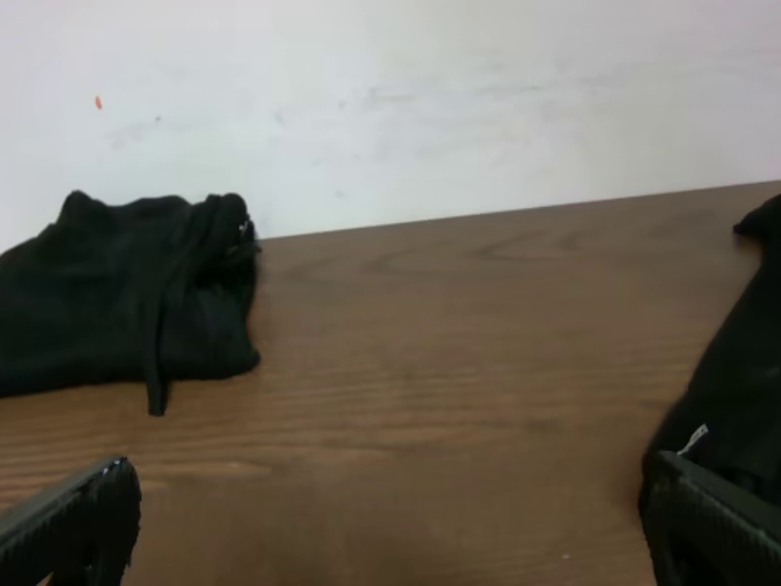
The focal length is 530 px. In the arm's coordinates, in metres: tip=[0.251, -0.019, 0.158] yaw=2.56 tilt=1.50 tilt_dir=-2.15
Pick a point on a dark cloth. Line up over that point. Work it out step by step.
Dark cloth: at (113, 301)
Going straight down, the gripper lands: below the image
Gap right in the image ≈ -0.214 m
Gap up in the image ≈ 0.284 m
Image right, in the arm's axes = (cos(yaw), sin(yaw)) = (cos(2.56), sin(2.56)) = (-0.836, 0.549)
Image up, in the arm's axes = (-sin(yaw), cos(yaw)) = (-0.549, -0.836)
Move = gap right × image right + gap up × image up = -0.214 × (-0.836, 0.549) + 0.284 × (-0.549, -0.836) = (0.023, -0.355) m
Target = tip + move = (0.251, -0.019) + (0.023, -0.355) = (0.274, -0.374) m
Distance to move = √(0.023² + (-0.355)²) = 0.356 m
Lined up to begin with (within 0.02 m)? 0.356 ≥ 0.02, so no
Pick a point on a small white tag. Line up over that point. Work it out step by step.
Small white tag: at (698, 433)
Going straight down, the gripper lands: below the image
Gap right in the image ≈ 0.182 m
Gap up in the image ≈ 0.165 m
Image right, in the arm's axes = (cos(yaw), sin(yaw)) = (cos(2.56), sin(2.56)) = (-0.836, 0.549)
Image up, in the arm's axes = (-sin(yaw), cos(yaw)) = (-0.549, -0.836)
Move = gap right × image right + gap up × image up = 0.182 × (-0.836, 0.549) + 0.165 × (-0.549, -0.836) = (-0.243, -0.038) m
Target = tip + move = (0.251, -0.019) + (-0.243, -0.038) = (0.008, -0.057) m
Distance to move = √((-0.243)² + (-0.038)²) = 0.246 m
Lined up to begin with (within 0.02 m)? 0.246 ≥ 0.02, so no
